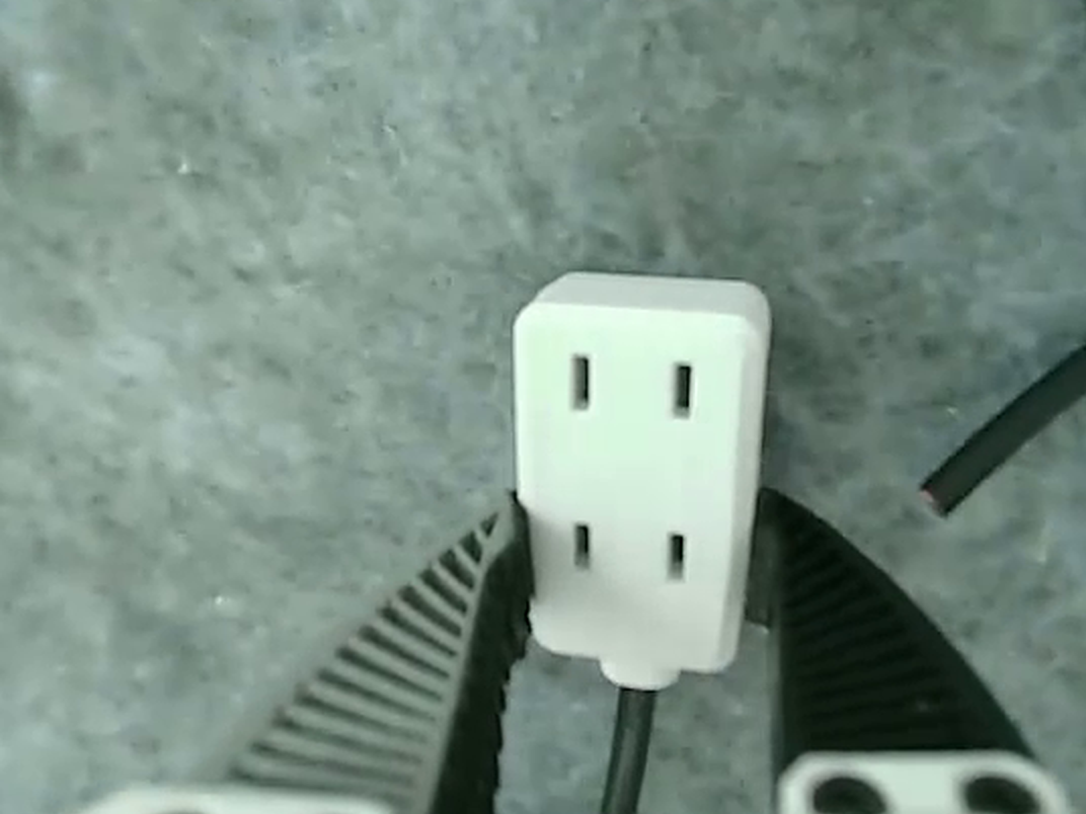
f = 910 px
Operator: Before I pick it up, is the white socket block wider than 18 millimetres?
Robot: Yes
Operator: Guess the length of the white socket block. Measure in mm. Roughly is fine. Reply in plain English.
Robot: The longest measurement of the white socket block is around 54 millimetres.
